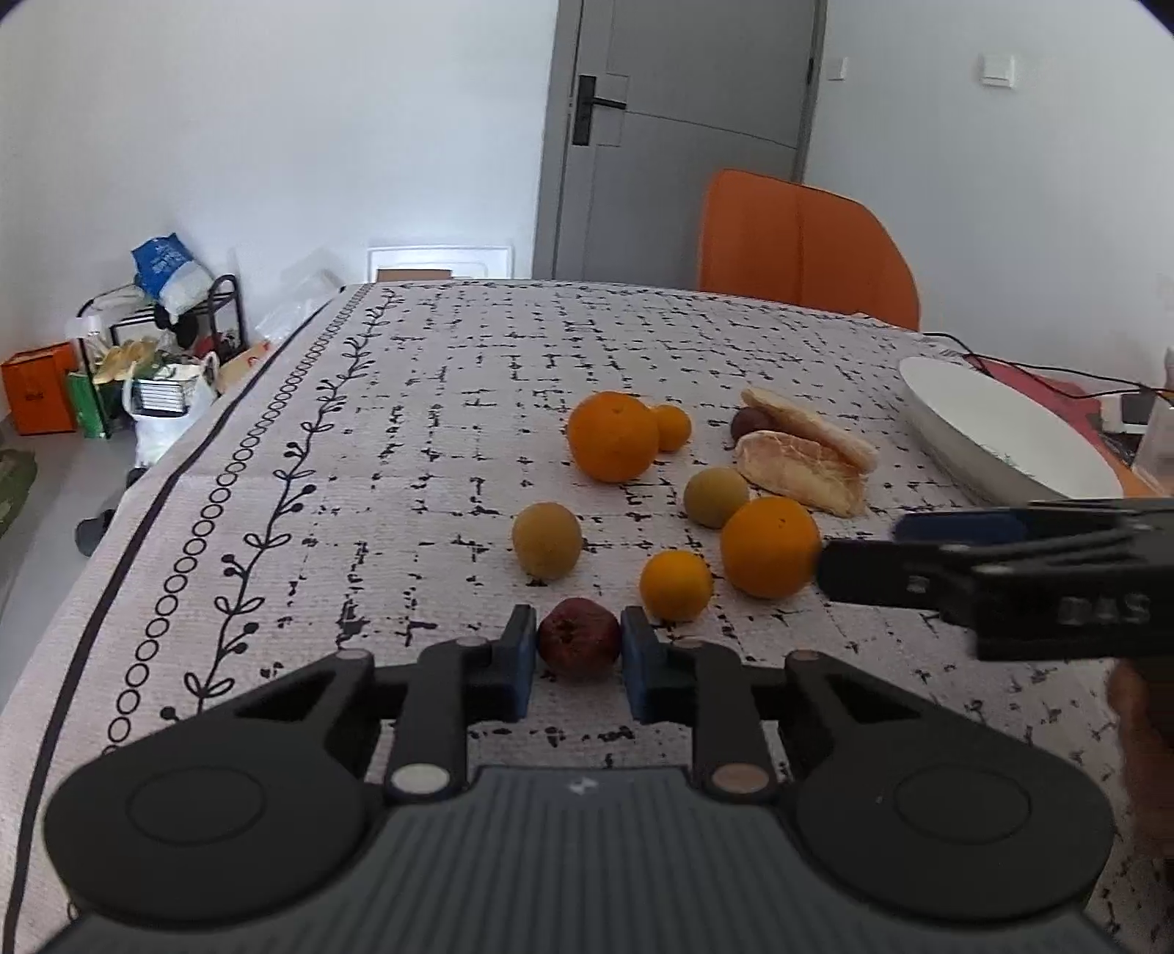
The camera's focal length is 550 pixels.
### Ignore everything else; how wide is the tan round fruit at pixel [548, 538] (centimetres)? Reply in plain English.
Something like 2.5 cm.

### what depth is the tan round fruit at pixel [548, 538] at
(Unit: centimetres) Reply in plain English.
19.1 cm or so.

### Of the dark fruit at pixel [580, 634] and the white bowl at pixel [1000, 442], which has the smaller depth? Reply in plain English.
The dark fruit is nearer the lens.

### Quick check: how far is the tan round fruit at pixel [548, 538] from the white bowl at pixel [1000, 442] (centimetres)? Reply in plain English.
It's about 38.6 cm.

